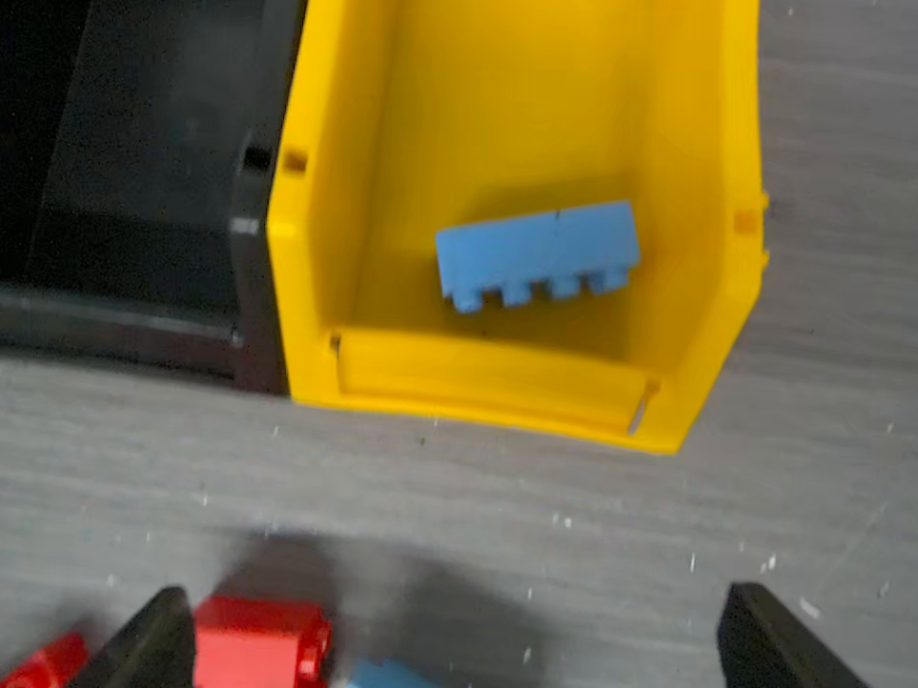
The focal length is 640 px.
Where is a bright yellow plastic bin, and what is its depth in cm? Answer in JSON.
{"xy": [527, 61], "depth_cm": 24.9}
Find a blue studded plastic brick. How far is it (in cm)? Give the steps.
Pixel: (572, 248)
Endpoints: (440, 272), (637, 244)
Size in pixels = √((637 − 440)² + (272 − 244)²) = 199 px
Real size ≈ 6.3 cm
Depth = focal length × real size / size in pixels = 640 × 6.3 / 199 = 20.3 cm
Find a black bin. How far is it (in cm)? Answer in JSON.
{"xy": [56, 81], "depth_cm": 23.8}
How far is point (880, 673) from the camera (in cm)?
20.8
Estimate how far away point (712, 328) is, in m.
0.165
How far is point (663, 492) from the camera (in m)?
0.220
